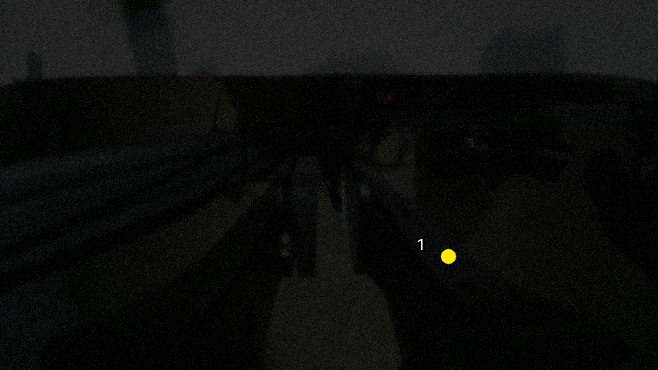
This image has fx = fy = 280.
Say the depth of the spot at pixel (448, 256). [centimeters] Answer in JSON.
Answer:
{"result_cm": 6.6}
